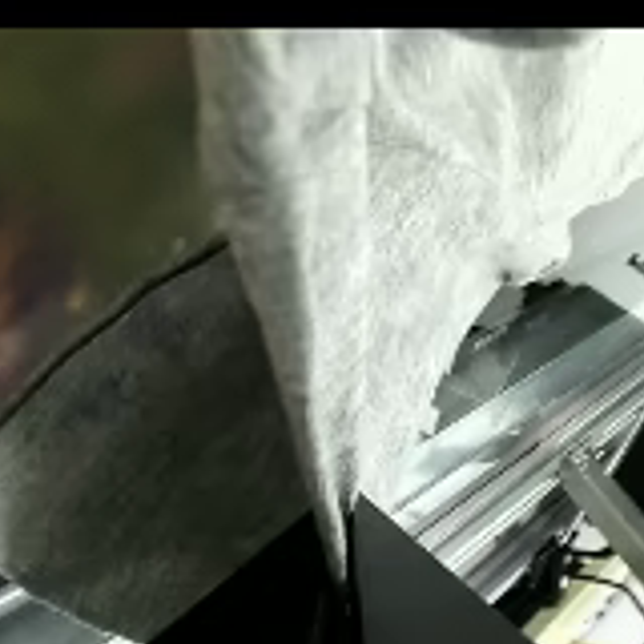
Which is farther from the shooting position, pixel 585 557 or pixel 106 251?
pixel 585 557

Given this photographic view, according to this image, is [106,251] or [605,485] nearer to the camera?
[106,251]

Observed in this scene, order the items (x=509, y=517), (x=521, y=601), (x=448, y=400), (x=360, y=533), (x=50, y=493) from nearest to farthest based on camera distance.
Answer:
(x=360, y=533) → (x=50, y=493) → (x=448, y=400) → (x=509, y=517) → (x=521, y=601)

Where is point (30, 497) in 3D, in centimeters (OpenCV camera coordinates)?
(-5.7, 3.4, 18.9)

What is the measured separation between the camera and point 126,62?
0.501ft

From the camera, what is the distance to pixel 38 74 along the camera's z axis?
142 millimetres

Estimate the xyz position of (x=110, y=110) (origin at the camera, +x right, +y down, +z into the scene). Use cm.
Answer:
(-3.4, -3.4, 15.6)

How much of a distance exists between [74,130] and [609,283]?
372 mm

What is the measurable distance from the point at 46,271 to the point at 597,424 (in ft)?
1.57

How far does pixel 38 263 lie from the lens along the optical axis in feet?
0.53

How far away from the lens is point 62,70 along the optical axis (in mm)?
145

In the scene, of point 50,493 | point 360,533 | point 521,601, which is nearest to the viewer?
point 360,533

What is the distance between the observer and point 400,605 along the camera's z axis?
122 mm

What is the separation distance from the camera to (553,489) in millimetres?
562

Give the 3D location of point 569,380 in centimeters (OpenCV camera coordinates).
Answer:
(13.2, 3.1, 51.3)

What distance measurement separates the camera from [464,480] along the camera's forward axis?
47.2 centimetres

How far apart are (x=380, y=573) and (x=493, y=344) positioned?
0.29 m

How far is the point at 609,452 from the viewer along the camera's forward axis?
0.65 meters

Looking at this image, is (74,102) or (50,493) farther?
(50,493)

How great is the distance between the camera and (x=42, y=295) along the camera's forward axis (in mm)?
167

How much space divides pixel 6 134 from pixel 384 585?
0.09m

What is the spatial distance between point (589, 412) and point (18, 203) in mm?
485

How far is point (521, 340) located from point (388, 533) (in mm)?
298
